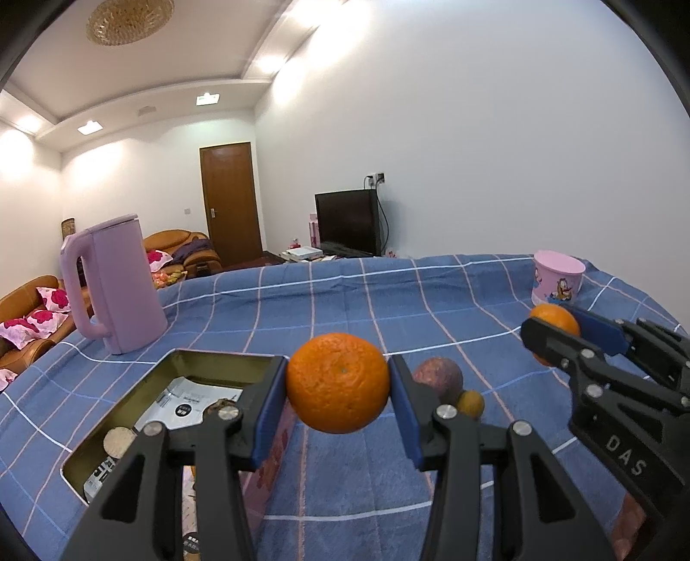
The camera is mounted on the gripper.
<question>Need the farther of the point at x=259, y=422 and the point at x=486, y=231 from the camera.</question>
<answer>The point at x=486, y=231</answer>
<question>Any idea how far the tin box at x=224, y=360 is from the point at x=242, y=152?</question>
<answer>4.54m</answer>
<question>How much distance lies between the point at x=486, y=231 and the point at x=310, y=81, point to point?</question>
<answer>2.23m</answer>
<question>Give the depth of the point at x=265, y=83 relative to the camera.</question>
<answer>2.74m</answer>
<question>At what distance from the camera does the tin box at x=224, y=360 appear?</question>
<answer>0.24m</answer>
<question>Judge whether the point at x=183, y=117 lies more than 6m away from the camera.</question>
<answer>No</answer>
